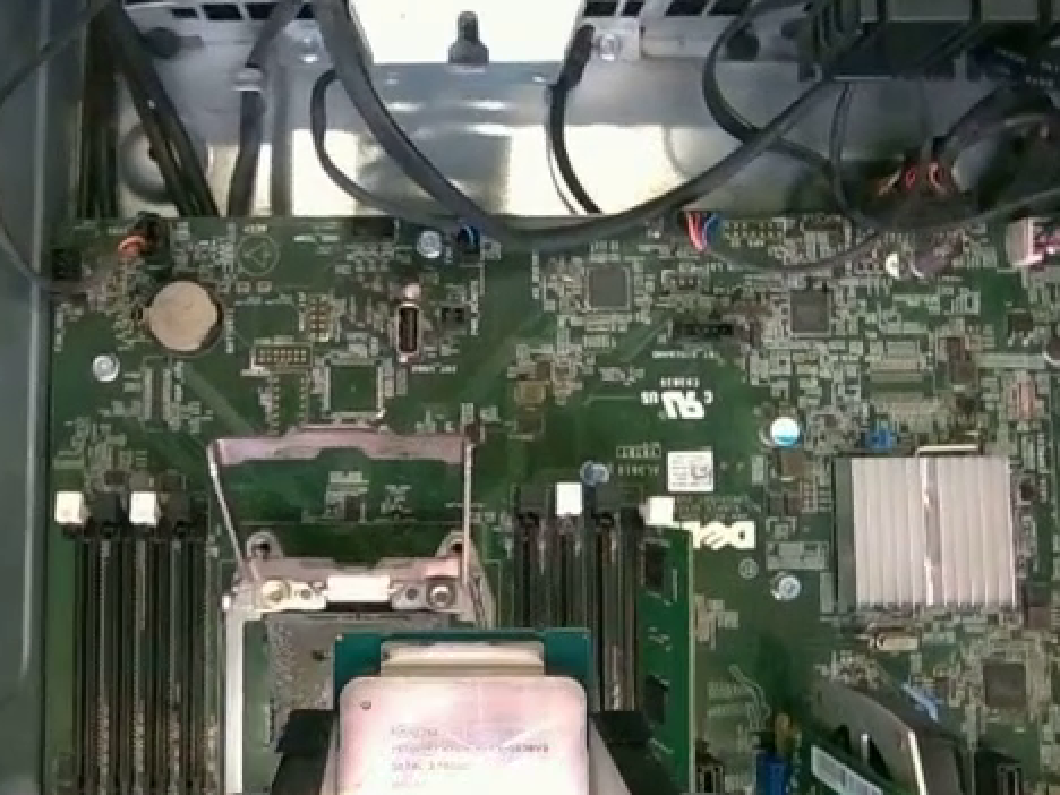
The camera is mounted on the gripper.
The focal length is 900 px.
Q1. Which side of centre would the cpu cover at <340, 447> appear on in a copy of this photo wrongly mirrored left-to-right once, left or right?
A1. right

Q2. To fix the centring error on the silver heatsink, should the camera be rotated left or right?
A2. right

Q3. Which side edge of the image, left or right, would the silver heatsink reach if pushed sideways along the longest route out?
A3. left

